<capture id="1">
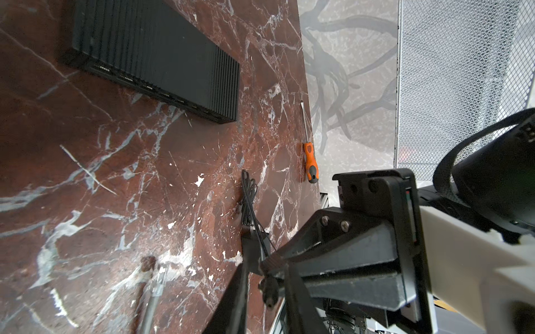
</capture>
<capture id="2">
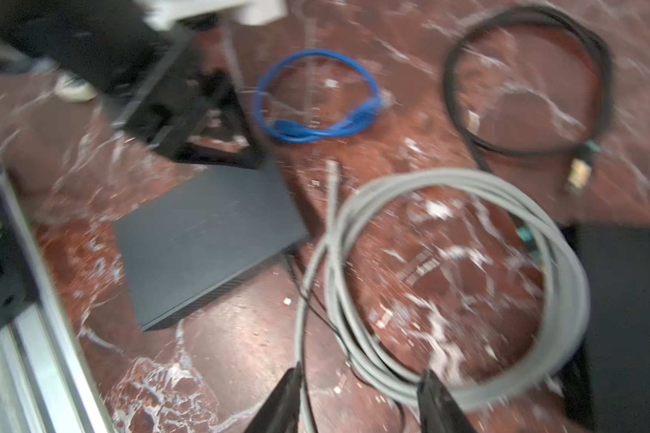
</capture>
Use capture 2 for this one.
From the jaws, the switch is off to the right as seen in the photo.
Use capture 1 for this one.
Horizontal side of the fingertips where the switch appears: left
